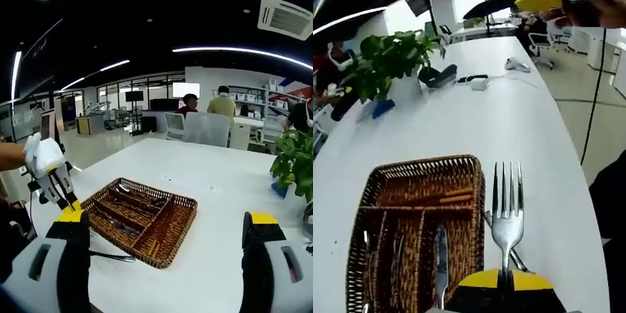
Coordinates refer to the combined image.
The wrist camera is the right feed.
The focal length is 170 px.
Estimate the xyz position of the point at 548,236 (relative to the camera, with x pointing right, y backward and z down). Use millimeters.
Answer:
(118, -222, 122)

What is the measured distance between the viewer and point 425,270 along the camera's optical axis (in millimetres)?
211

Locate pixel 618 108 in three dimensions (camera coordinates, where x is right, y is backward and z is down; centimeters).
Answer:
(171.7, -145.9, -69.1)

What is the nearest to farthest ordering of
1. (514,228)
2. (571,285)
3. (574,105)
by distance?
(514,228), (571,285), (574,105)

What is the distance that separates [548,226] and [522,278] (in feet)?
0.619

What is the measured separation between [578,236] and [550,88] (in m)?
2.110

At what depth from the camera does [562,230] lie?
222 millimetres

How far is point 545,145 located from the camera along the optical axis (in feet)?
1.127

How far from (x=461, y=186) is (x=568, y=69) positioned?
2.967 metres

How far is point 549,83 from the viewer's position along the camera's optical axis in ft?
6.469

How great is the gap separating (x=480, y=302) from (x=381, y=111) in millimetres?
772

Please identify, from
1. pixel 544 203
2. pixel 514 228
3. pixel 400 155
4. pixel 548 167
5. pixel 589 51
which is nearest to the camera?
pixel 514 228

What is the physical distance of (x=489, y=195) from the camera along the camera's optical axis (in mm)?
296

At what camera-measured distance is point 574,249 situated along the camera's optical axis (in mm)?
196

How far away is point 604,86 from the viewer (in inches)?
72.79

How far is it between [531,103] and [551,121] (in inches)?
3.68

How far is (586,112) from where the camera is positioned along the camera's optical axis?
1.473 meters

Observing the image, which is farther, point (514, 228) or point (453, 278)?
point (453, 278)

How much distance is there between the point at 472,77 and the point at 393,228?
0.577 metres

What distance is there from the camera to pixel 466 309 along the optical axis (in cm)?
5.2

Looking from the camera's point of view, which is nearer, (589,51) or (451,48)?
(451,48)

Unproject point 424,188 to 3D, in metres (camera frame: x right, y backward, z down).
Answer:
(-0.092, -0.334, 0.061)

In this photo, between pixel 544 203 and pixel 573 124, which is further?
pixel 573 124
